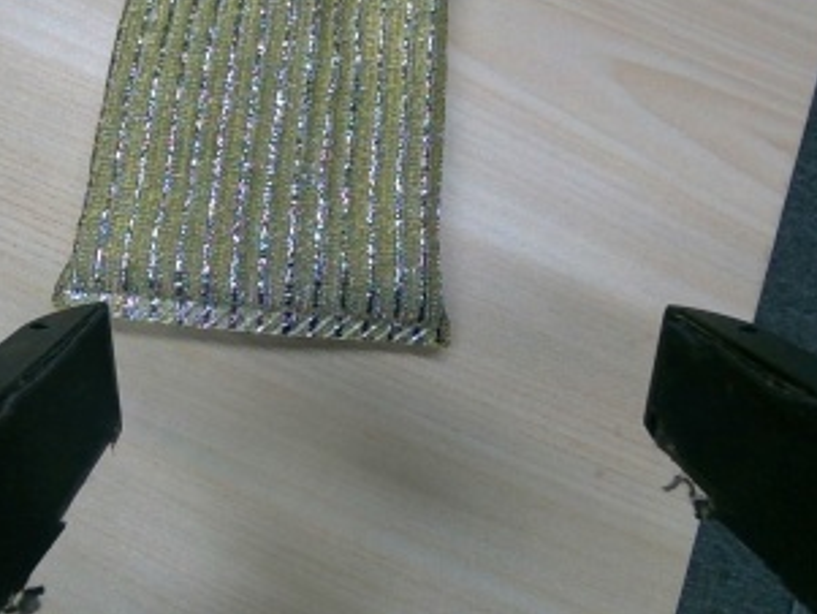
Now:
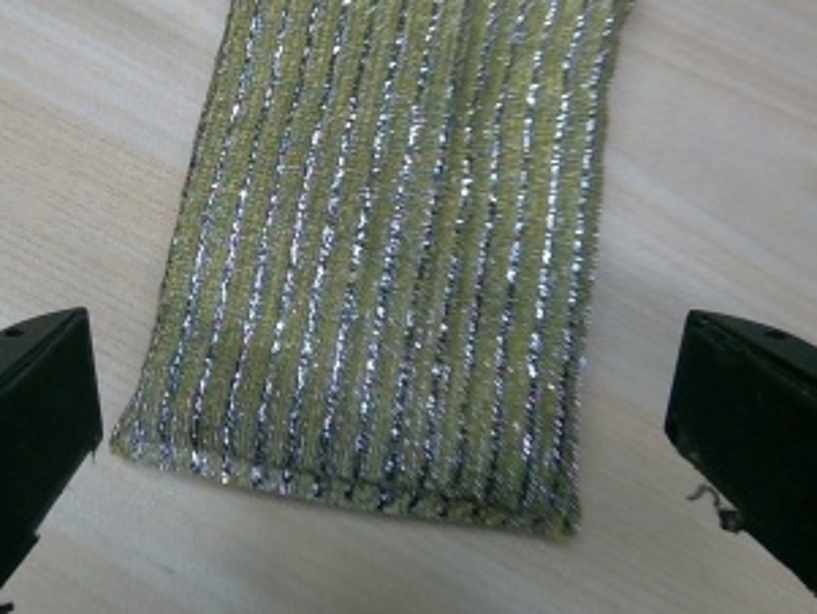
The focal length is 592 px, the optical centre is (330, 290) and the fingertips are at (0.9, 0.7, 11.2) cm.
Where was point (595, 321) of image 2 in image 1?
[448, 181]
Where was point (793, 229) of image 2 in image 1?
[603, 106]
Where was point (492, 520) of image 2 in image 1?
[379, 335]
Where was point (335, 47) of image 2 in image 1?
out of view
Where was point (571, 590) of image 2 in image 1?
[449, 395]
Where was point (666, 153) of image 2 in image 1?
[499, 51]
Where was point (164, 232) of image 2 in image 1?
[91, 128]
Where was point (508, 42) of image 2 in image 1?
out of view
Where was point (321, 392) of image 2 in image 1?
[226, 229]
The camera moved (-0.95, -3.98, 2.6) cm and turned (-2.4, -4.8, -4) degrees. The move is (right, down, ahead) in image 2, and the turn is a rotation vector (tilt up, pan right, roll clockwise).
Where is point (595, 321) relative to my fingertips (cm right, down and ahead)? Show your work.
Same point in image 1: (448, 181)
Lens distortion: small
With the camera's turn undone = (448, 181) rotated by (2.4, 4.8, 4) degrees = (510, 163)
Parallax in y = 163 - 321 = -158 px
Pixels from centre = 163 - 290 = -127 px
Depth = (focal length · move down - pixels from centre · move ahead) / parallax = (592 · (-3.98) - (-127) · 2.6) / (-158) = (-2356.16 - (-330.2)) / (-158) = -2025.96 / (-158) = 12.8 cm
Right of the camera = (x - centre x) · depth / focal length = (595 - 330) · 12.8 / 592 = 5.7 cm
Down from the camera = (y - centre y) · depth / focal length = (321 - 290) · 12.8 / 592 = 0.7 cm
Offset = (right, down, depth) - fingertips = (5.7, 0.7, 12.8) - (0.9, 0.7, 11.2) = (4.8, 0.0, 1.6) cm
Would the fingertips close on that exact spot? maybe
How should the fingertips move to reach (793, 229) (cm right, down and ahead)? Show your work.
Same point in image 1: (603, 106)
Lens distortion: small
With the camera's turn undone = (603, 106) rotated by (2.4, 4.8, 4) degrees = (684, 92)
Parallax in y = 92 - 229 = -137 px
Pixels from centre = 92 - 290 = -198 px
Depth = (focal length · move down - pixels from centre · move ahead) / parallax = (592 · (-3.98) - (-198) · 2.6) / (-137) = (-2356.16 - (-514.8)) / (-137) = -1841.36 / (-137) = 13.4 cm
Right of the camera = (x - centre x) · depth / focal length = (793 - 330) · 13.4 / 592 = 10.5 cm
Down from the camera = (y - centre y) · depth / focal length = (229 - 290) · 13.4 / 592 = -1.4 cm
Offset = (right, down, depth) - fingertips = (10.5, -1.4, 13.4) - (0.9, 0.7, 11.2) = (9.6, -2.1, 2.2) cm
Would the fingertips close on that exact spot? no
